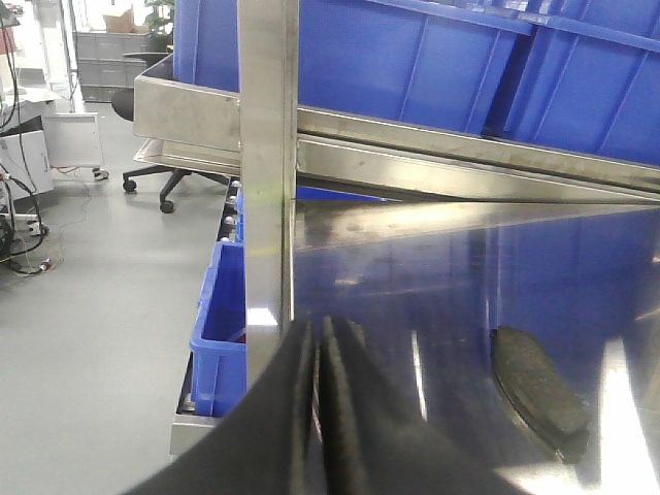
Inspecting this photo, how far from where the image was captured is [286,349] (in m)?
0.10

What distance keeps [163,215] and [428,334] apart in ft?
6.80

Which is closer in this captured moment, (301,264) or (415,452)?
(415,452)

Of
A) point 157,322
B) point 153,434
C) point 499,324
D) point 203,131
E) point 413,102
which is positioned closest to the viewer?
point 499,324

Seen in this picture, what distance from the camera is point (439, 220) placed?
56.9 centimetres

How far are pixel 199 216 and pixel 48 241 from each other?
23.76 inches

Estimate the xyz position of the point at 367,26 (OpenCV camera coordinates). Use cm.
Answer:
(6.5, -25.6, 65.7)

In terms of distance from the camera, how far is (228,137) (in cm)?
61.1

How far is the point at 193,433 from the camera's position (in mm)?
816

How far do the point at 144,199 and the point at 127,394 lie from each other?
128.4cm

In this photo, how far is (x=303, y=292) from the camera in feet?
1.38

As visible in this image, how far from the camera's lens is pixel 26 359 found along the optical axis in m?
1.42

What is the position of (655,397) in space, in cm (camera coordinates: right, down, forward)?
(21.3, 10.9, 32.2)

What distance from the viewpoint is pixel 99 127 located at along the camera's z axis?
8.274 ft

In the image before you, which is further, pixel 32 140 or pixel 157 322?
pixel 32 140

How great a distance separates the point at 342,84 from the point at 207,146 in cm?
20.9

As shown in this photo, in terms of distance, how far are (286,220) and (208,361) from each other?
31.0cm

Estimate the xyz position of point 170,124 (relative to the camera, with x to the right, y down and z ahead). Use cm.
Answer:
(-17.3, -11.9, 60.0)

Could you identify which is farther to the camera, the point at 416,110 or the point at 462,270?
the point at 416,110

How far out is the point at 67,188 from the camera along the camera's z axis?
251.4 centimetres

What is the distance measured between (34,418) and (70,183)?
1591 mm

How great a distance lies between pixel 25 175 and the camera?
2.18 meters

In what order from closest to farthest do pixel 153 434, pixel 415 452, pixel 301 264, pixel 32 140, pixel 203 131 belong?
pixel 415 452 → pixel 301 264 → pixel 203 131 → pixel 153 434 → pixel 32 140
